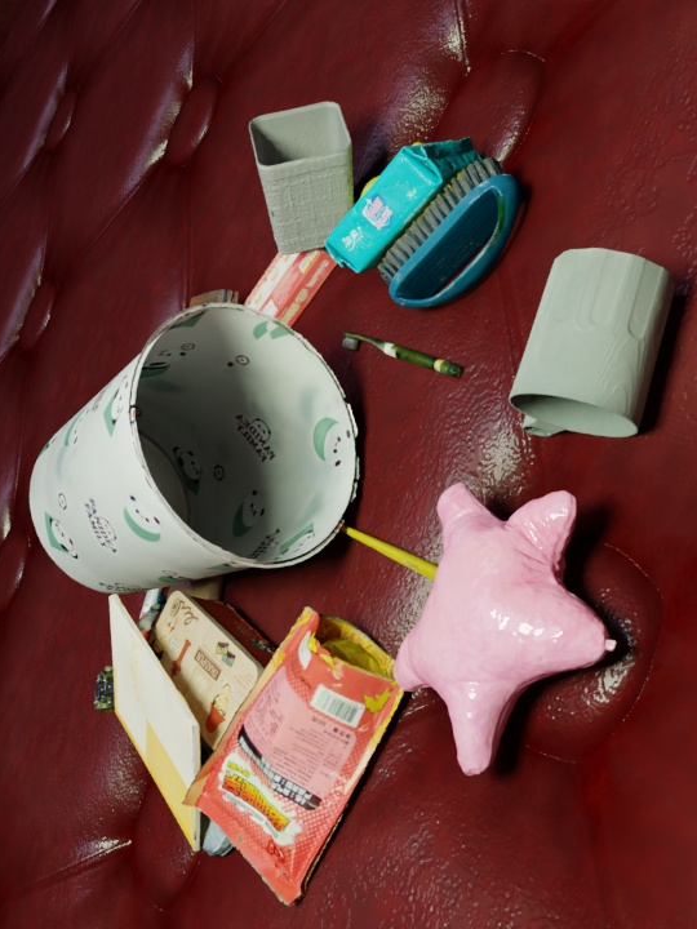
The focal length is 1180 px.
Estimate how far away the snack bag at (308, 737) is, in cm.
93.7
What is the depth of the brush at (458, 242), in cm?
97.9
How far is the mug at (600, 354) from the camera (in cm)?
80.0
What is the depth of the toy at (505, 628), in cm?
78.1
